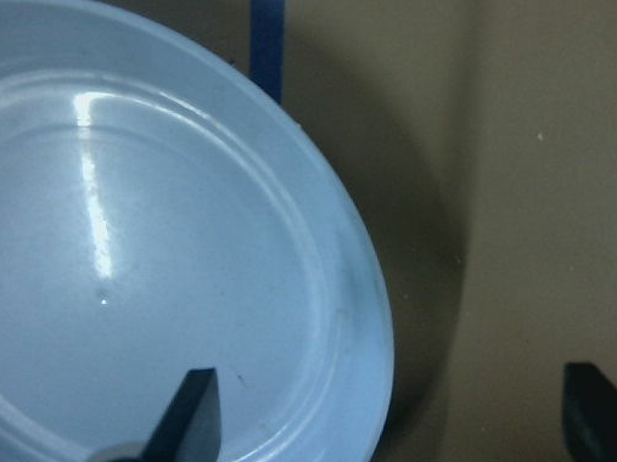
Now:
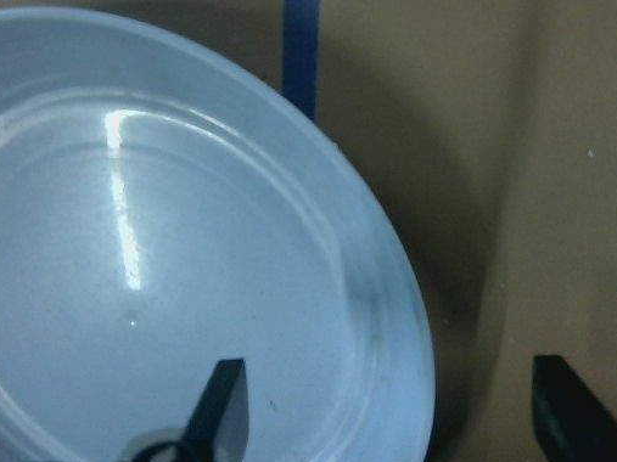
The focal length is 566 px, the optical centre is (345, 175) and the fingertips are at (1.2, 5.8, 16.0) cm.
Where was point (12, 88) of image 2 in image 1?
out of view
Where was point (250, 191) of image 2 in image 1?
[218, 171]
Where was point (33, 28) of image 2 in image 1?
[4, 11]
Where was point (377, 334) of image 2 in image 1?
[341, 308]
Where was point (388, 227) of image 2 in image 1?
[352, 208]
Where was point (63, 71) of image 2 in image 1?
[34, 53]
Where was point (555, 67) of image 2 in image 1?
[506, 54]
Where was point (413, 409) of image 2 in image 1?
[374, 378]
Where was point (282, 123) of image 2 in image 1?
[250, 105]
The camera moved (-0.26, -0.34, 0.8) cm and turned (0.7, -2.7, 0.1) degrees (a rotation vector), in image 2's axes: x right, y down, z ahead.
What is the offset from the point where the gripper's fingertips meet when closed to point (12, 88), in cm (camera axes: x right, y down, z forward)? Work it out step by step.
Match in image 1: out of view, so can't triangulate
Depth ≈ 16.8 cm
Right of the camera = (x - centre x) × depth / focal length = (12 - 345) × 16.8 / 566 = -9.9 cm
Down from the camera = (y - centre y) × depth / focal length = (88 - 175) × 16.8 / 566 = -2.6 cm
From the fingertips = (right, down, depth) - fingertips = (-9.9, -2.6, 16.8) - (1.2, 5.8, 16.0) = (-11.1, -8.4, 0.8) cm
Between the fingers? no
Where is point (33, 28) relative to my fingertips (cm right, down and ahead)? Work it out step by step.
Match in image 1: (4, 11)
Lens distortion: small
Corrected for the turn = (4, 11) rotated by (-0.7, 2.7, -0.1) degrees = (40, 23)
Parallax in x = 40 - 33 = 7 px, too small to triangulate
Depth ≈ 14.8 cm
Right of the camera = (x - centre x) × depth / focal length = (33 - 345) × 14.8 / 566 = -8.2 cm
Down from the camera = (y - centre y) × depth / focal length = (28 - 175) × 14.8 / 566 = -3.8 cm
From the fingertips = (right, down, depth) - fingertips = (-8.2, -3.8, 14.8) - (1.2, 5.8, 16.0) = (-9.4, -9.6, -1.2) cm
Between the fingers? no
